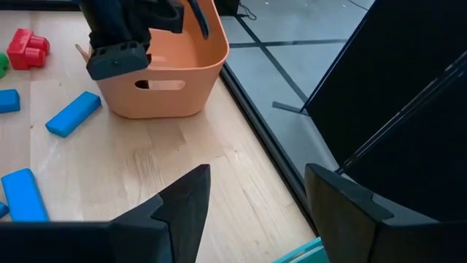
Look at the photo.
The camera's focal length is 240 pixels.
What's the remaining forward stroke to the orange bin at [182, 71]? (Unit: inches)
~7.7 inches
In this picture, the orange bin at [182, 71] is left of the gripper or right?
Left
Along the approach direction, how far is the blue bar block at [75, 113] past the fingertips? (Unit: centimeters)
~21.4 centimeters
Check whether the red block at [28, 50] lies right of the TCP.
No
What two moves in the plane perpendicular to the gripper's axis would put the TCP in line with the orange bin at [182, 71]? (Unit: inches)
2.9 inches to the left; 0.9 inches up
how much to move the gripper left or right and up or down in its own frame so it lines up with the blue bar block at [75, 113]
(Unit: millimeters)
231 millimeters to the left; 33 millimeters down
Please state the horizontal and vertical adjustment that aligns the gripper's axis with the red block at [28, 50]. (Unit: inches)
12.8 inches to the left; 1.9 inches up
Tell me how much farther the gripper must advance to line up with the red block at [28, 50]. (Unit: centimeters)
~28.0 centimeters
